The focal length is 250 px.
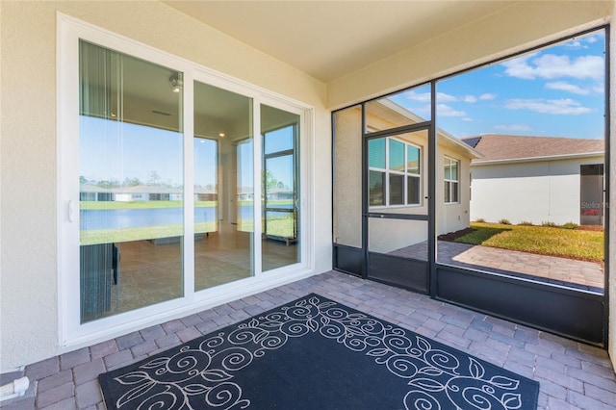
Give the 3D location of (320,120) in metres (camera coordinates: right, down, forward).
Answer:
(0.21, -1.50, 4.38)

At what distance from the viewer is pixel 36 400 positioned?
5.24 feet

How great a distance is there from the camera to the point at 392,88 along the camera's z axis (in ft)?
11.8

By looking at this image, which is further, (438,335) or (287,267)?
(287,267)

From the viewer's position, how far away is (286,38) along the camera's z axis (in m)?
3.16

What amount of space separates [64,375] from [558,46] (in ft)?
17.5

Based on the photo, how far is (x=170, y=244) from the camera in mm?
2975

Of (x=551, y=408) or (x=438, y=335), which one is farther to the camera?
(x=438, y=335)

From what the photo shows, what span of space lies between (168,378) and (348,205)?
11.3 ft

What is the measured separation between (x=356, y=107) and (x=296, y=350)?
3804mm

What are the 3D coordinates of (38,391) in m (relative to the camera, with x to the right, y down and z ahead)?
(-1.84, 1.27, 1.68)

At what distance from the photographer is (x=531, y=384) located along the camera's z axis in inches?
68.1

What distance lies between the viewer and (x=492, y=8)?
2604 mm

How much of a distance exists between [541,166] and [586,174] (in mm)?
2228

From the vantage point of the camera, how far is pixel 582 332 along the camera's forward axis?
2.29m

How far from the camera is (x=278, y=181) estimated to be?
405 cm

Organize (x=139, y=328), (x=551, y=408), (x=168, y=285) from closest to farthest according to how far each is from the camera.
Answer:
1. (x=551, y=408)
2. (x=139, y=328)
3. (x=168, y=285)

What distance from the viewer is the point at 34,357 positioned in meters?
1.98

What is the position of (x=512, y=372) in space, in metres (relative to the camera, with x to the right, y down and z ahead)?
(1.54, 1.26, 1.85)

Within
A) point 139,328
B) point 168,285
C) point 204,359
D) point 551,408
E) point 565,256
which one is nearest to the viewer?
point 551,408

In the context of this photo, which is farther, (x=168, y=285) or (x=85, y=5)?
(x=168, y=285)

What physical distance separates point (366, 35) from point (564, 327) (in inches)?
150

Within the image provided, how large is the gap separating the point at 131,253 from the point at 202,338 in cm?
129
